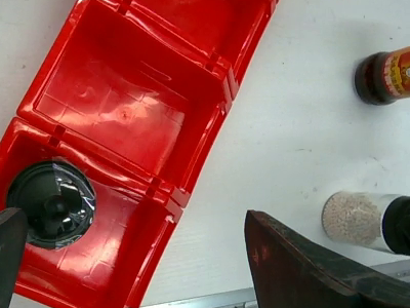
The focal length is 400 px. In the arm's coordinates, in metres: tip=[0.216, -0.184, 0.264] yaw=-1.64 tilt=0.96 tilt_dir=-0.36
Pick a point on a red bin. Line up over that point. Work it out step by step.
Red bin: at (156, 77)
Where the gripper would land: (68, 202)
Gap right in the picture ≈ 0.105 m
Gap up in the picture ≈ 0.119 m
Picture right, in the arm's axes = (cos(yaw), sin(yaw)) = (cos(-1.64), sin(-1.64)) = (-0.069, -0.998)
Picture up, in the arm's axes = (-sin(yaw), cos(yaw)) = (0.998, -0.069)
Move = gap right · picture right + gap up · picture up = 0.105 · (-0.069, -0.998) + 0.119 · (0.998, -0.069) = (0.112, -0.113) m
Target = tip + move = (0.216, -0.184) + (0.112, -0.113) = (0.328, -0.297) m
Distance to move = √(0.112² + (-0.113)²) = 0.159 m
Lined up already (within 0.02 m)? 0.159 ≥ 0.02, so no
